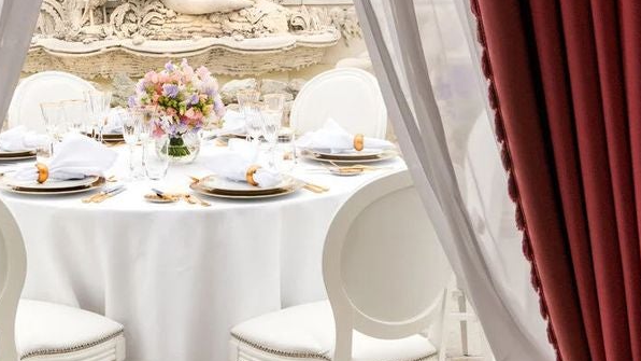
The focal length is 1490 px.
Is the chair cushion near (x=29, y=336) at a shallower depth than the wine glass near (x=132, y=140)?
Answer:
Yes
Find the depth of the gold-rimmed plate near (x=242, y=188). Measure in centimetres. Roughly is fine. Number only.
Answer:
400
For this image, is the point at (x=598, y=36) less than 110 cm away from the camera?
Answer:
No
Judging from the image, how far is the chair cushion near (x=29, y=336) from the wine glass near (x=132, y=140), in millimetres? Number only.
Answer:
774
